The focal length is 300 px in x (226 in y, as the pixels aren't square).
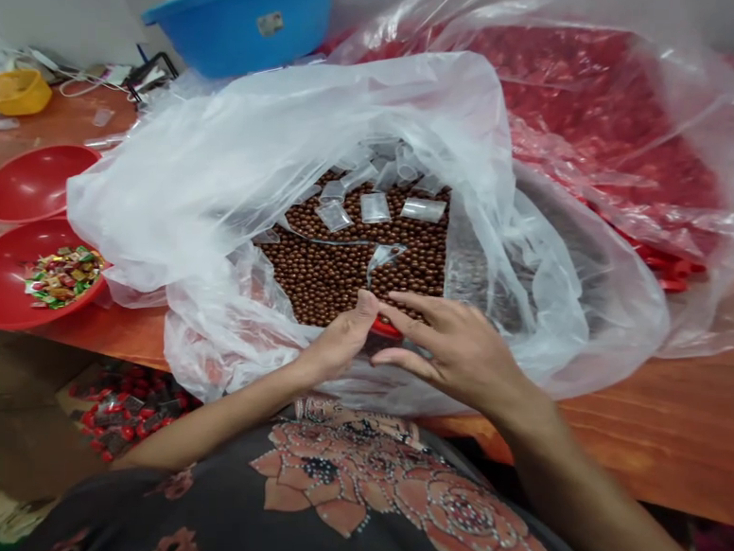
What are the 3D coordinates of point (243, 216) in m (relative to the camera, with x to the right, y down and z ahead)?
(-0.144, -0.092, 0.326)

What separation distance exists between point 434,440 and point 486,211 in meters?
0.330

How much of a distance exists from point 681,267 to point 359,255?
0.426 meters

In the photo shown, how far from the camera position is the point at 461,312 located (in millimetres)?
285

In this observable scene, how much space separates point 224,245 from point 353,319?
0.195 meters

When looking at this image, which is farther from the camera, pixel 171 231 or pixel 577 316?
pixel 577 316

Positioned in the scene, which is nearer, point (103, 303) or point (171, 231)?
point (171, 231)

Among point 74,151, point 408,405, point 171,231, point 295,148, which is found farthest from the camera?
point 74,151

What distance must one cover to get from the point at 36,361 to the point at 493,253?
1.034 meters

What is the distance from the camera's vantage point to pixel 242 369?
344 mm

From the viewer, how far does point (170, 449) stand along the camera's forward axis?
228 millimetres

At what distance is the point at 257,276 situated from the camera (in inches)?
16.16

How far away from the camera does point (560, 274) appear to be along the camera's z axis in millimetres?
360

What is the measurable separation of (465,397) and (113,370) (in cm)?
91.9

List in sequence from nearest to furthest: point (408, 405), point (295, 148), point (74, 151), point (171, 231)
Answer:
point (171, 231) → point (295, 148) → point (408, 405) → point (74, 151)

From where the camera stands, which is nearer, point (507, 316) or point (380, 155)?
point (507, 316)

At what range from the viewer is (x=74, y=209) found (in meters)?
0.263

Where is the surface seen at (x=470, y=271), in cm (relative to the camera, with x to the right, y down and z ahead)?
(11.9, -0.5, 41.2)

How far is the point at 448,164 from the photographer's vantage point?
421 millimetres

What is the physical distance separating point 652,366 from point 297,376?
463 mm

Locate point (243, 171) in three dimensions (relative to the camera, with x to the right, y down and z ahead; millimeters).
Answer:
(-135, -149, 307)

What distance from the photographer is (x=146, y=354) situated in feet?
1.262

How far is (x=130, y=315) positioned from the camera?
40.9cm
